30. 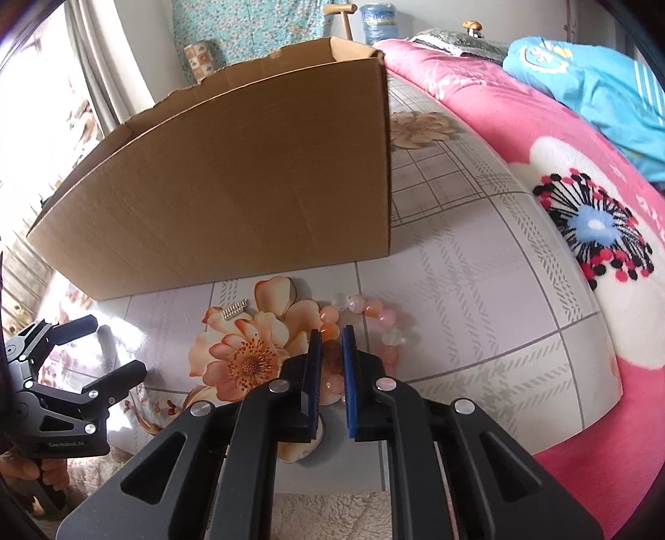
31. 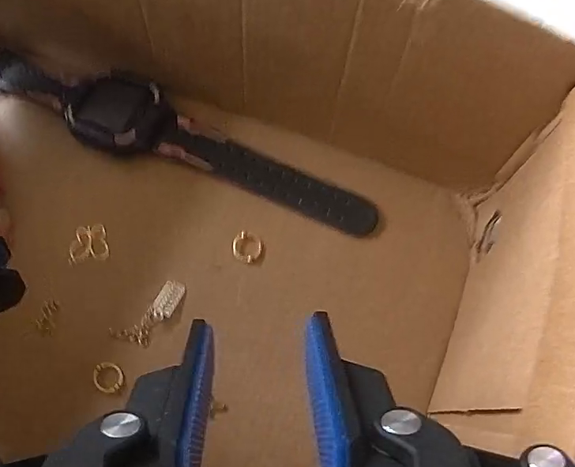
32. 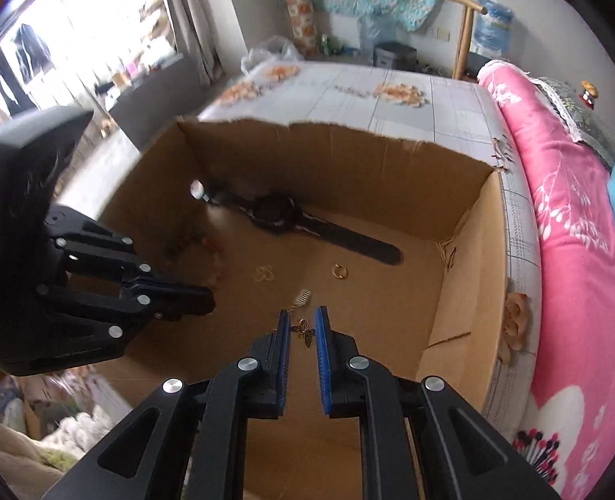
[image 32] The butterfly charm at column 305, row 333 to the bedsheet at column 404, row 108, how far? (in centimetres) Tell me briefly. About 38.3 centimeters apart.
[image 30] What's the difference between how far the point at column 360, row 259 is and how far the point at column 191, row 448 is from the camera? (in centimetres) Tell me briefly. Something like 10.6 centimeters.
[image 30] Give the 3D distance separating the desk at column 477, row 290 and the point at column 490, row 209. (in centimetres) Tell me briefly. I'd say 6.1 centimeters.
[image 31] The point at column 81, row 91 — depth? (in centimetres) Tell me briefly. The camera is 22.8 centimeters from the point at column 81, row 91.
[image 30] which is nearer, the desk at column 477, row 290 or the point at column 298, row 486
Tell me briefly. I'd say the point at column 298, row 486.
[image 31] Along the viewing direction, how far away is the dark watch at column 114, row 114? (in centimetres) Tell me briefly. Roughly 22.1 centimeters from the viewpoint.
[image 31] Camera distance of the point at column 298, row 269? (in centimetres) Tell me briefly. Estimated at 21.6 centimeters.
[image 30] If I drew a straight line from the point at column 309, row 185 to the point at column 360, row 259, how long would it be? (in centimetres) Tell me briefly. Close to 6.4 centimeters.
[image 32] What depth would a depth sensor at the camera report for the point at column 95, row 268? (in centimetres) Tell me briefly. About 10.9 centimeters.
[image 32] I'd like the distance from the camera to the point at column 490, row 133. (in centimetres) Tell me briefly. That's 28.8 centimeters.
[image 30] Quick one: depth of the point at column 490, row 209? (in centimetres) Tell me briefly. The depth is 13.9 centimeters.
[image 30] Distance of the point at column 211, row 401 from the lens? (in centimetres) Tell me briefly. Approximately 12.2 centimeters.
